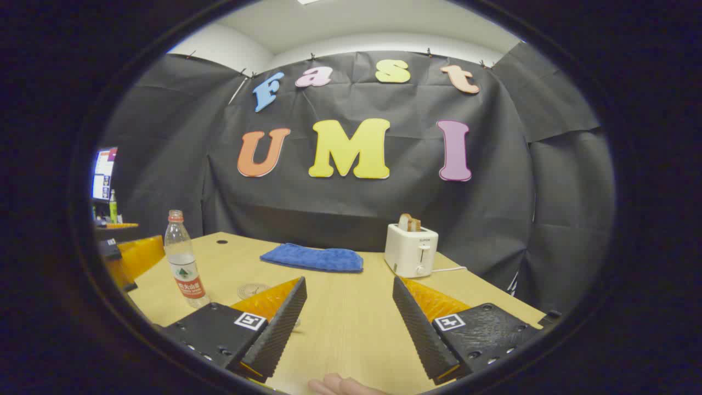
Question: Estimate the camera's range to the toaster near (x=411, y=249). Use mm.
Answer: 500 mm

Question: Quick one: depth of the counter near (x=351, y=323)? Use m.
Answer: 0.294 m

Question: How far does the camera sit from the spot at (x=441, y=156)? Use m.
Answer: 0.684 m

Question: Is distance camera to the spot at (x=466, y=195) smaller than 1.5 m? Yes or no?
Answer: Yes

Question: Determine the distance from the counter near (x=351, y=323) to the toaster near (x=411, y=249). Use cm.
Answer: 30.2 cm

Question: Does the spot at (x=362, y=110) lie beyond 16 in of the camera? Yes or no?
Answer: Yes

